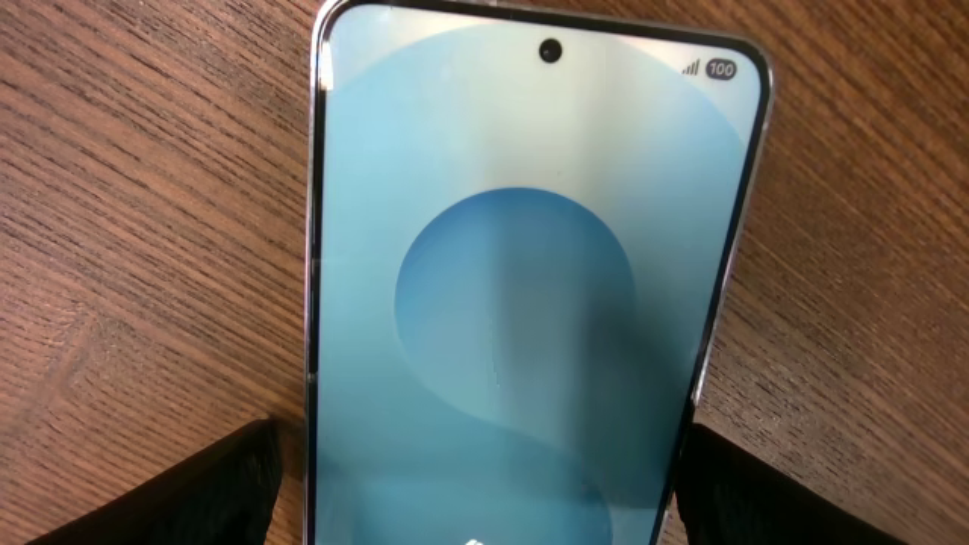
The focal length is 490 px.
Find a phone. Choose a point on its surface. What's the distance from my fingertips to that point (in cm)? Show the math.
Where the fingertips would meet: at (481, 447), depth: about 9.5 cm
Phone: at (536, 137), depth: about 7.5 cm
Forward = object depth - fingertip depth = 7.5 - 9.5 = -2.0 cm
Right of the fingertips: about 0.9 cm
Down from the fingertips: about -5.5 cm
Distance = sqrt(forward^2 + right^2 + down^2) = sqrt((-2.0)^2 + 0.9^2 + (-5.5)^2) = 5.9 cm
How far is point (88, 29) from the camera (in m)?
0.079
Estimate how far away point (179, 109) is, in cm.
8.3
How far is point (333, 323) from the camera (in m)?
0.083
